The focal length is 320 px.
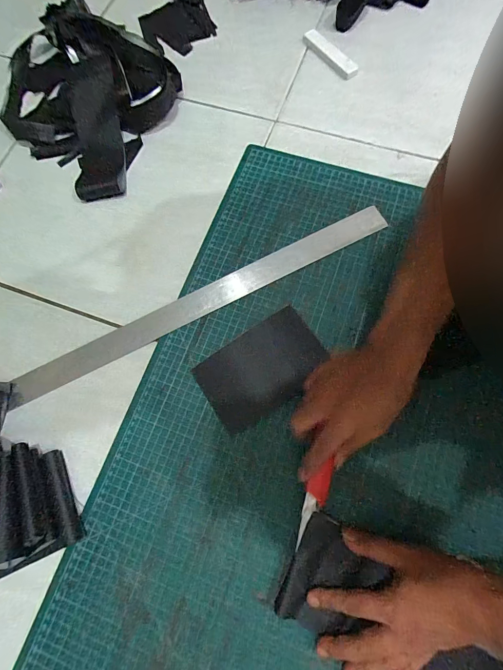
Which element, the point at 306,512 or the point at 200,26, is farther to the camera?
the point at 200,26

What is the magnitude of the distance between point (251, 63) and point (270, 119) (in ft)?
0.43

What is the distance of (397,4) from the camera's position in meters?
0.57

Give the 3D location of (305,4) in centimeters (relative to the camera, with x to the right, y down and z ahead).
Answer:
(9.7, -59.2, 57.1)

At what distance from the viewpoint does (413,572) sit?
0.29 meters

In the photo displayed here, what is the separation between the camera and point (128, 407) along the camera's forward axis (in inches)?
15.65

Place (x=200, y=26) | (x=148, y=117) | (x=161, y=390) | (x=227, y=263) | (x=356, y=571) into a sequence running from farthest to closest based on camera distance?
(x=200, y=26) → (x=148, y=117) → (x=227, y=263) → (x=161, y=390) → (x=356, y=571)

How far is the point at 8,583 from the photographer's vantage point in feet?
1.14

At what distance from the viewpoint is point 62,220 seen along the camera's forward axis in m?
0.48

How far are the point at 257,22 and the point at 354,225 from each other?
445 mm

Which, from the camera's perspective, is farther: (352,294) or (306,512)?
(352,294)

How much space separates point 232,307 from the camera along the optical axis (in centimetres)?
42.7

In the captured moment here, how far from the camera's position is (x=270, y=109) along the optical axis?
0.52m

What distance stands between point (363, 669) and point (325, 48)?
2.738ft

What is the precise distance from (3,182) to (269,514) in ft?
2.02

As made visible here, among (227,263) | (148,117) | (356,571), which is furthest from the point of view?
(148,117)

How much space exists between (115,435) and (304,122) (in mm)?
541

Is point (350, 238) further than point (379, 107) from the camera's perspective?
No

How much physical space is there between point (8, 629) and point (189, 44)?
86.3 centimetres

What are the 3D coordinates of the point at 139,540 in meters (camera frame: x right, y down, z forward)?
(-0.125, 0.230, 0.355)

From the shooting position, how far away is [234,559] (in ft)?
1.14

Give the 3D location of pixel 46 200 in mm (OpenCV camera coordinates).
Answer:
(-314, -207, 488)

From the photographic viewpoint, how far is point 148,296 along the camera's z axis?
1.443 ft
